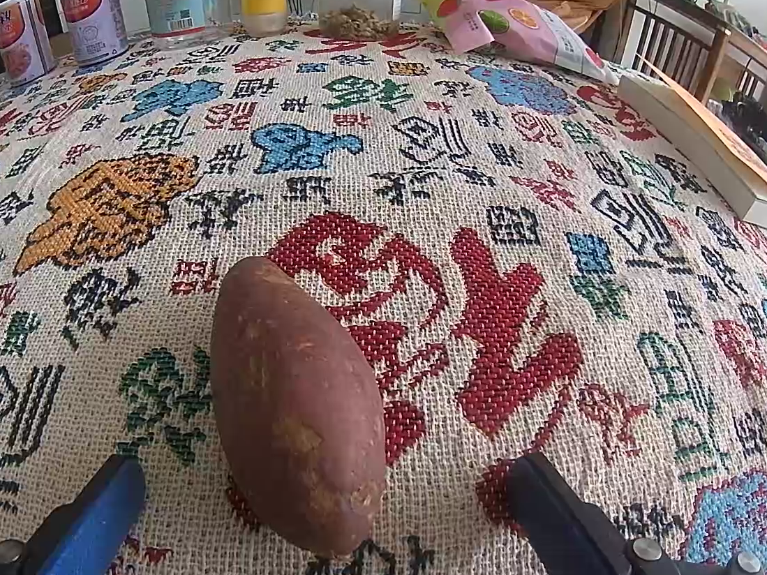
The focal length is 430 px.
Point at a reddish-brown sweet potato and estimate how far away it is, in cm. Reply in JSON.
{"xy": [296, 394], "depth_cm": 8.5}
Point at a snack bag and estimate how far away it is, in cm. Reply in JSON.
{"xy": [474, 19], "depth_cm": 28.4}
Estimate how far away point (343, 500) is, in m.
0.079
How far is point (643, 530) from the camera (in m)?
0.092
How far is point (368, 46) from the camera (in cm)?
32.3
